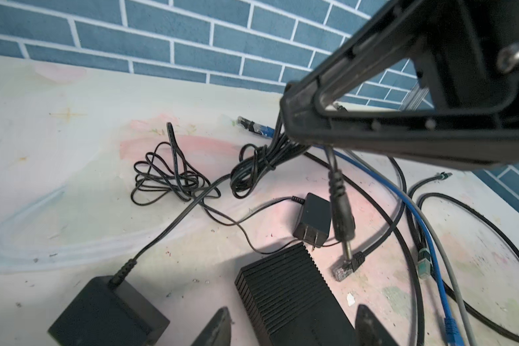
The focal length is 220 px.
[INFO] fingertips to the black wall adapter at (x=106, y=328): 12.0 centimetres
